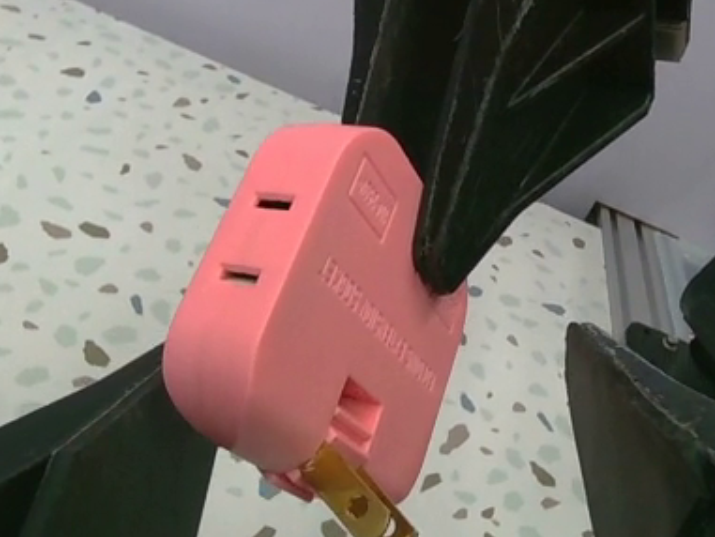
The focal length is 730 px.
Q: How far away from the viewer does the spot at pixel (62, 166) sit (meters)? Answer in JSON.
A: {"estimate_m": 0.535}
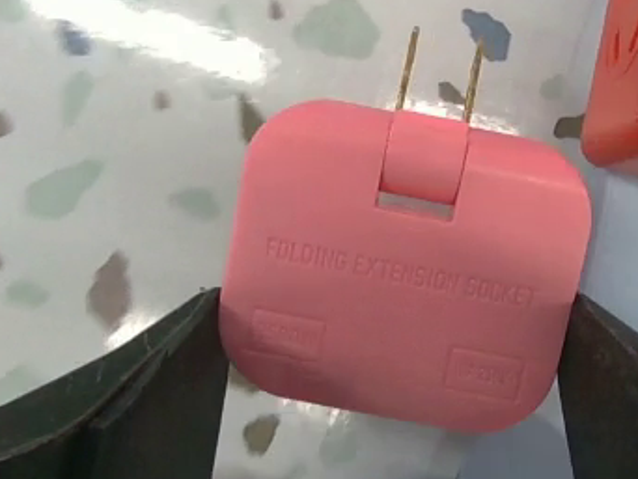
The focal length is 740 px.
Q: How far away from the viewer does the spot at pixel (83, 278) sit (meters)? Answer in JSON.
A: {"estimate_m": 0.205}
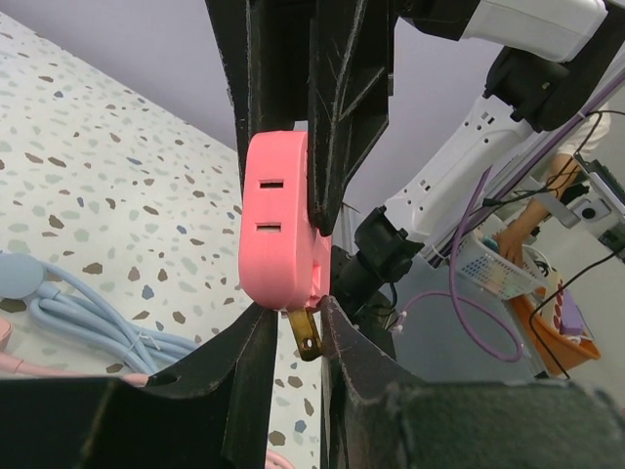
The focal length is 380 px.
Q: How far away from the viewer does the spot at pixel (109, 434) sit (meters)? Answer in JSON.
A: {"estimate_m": 0.038}
